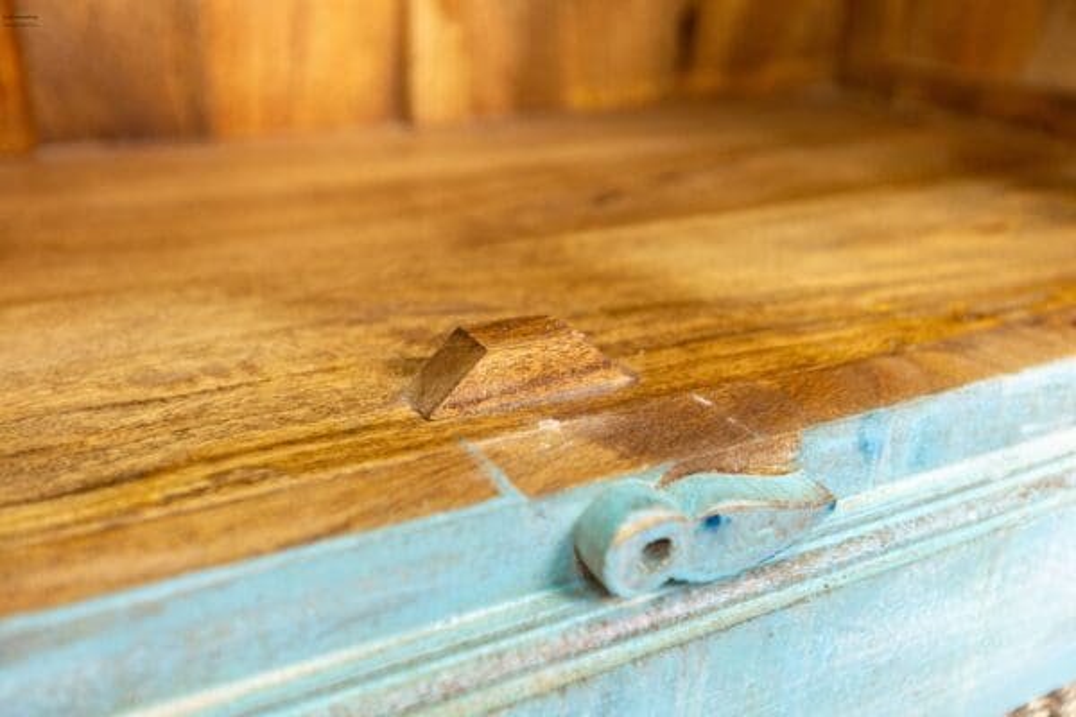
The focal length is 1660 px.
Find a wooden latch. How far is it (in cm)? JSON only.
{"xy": [694, 527], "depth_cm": 36.2}
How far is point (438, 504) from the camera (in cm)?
35.0
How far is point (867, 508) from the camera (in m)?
0.402
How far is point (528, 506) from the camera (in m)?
0.353
